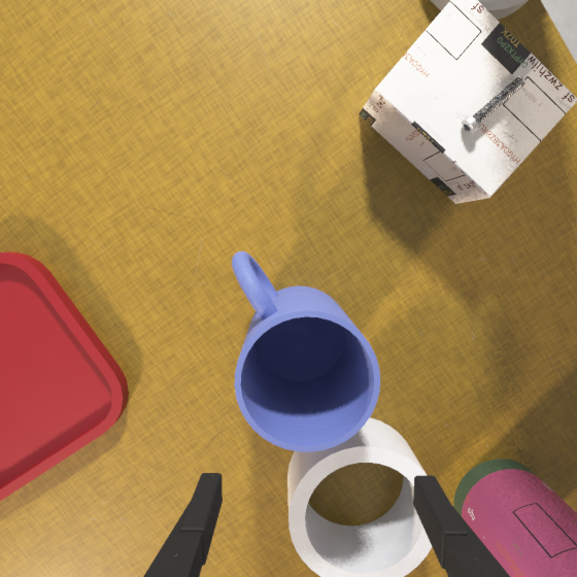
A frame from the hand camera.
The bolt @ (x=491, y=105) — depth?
248 mm
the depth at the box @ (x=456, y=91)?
254 mm
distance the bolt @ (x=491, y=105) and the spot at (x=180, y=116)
193 mm
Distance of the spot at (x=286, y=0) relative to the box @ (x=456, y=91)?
130 mm
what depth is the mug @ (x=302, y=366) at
322 mm
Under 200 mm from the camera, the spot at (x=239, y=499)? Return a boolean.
False
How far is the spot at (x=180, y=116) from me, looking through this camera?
304 mm
